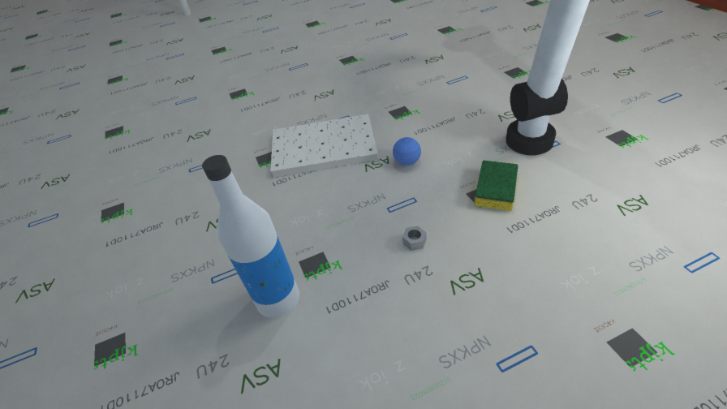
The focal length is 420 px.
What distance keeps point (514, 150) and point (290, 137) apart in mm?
525

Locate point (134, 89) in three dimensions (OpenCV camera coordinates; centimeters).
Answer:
(-74.1, -37.1, 135.0)

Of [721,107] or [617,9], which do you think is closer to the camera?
[721,107]

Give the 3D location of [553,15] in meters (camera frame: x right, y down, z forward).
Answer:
(0.320, -0.317, 0.701)

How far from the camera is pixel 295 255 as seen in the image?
0.78 meters

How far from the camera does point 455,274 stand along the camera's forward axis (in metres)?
0.71

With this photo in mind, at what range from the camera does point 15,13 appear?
6.933ft

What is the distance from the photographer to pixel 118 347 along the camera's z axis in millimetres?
685

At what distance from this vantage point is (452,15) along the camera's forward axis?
1.49 meters

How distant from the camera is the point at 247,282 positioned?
62.6cm

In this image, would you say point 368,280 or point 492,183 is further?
point 492,183

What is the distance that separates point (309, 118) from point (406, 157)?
0.35 metres

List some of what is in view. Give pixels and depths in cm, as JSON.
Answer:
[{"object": "bottle", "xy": [251, 243], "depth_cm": 56.4}, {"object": "ball", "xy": [406, 151], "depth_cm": 88.4}, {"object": "book", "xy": [322, 145], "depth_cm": 98.3}, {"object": "nut", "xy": [414, 243], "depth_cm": 74.5}]

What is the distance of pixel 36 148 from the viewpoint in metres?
1.16

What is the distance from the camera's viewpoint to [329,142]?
38.94 inches

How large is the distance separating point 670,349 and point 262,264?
0.59 m

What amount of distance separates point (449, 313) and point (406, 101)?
0.64 m

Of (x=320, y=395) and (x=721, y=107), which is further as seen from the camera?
(x=721, y=107)
